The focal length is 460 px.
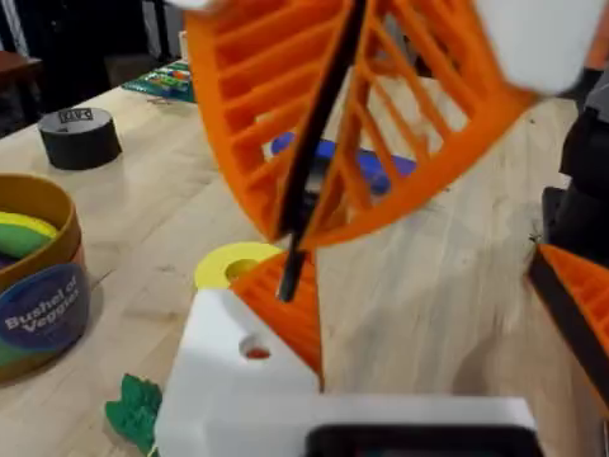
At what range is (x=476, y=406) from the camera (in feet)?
0.266

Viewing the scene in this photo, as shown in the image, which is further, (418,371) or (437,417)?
(418,371)

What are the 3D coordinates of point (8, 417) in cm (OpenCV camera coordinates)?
(-19.4, 12.4, 30.7)

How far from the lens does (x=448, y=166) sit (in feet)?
0.373

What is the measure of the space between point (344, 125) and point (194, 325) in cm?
6.3

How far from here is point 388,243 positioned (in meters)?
0.473

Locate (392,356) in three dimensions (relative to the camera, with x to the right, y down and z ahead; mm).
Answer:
(68, 98, 353)

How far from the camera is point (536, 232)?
0.496m

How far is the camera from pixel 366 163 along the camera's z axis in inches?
21.10

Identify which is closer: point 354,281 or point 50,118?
point 354,281

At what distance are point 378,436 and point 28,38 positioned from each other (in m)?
2.537

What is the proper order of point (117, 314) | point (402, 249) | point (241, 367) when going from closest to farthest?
point (241, 367) → point (117, 314) → point (402, 249)

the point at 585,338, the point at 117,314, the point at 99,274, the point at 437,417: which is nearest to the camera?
the point at 437,417

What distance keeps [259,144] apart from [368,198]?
0.035 metres

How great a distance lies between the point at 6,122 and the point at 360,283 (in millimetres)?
3209

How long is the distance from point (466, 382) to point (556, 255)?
0.179 m

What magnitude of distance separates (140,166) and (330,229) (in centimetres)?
51.8

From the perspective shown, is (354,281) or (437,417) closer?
(437,417)

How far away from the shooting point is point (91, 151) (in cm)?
57.5

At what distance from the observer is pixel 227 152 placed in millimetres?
133

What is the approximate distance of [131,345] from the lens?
14.03 inches

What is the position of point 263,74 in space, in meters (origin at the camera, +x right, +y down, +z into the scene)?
(-0.011, -0.042, 0.125)

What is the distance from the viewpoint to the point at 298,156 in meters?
0.127
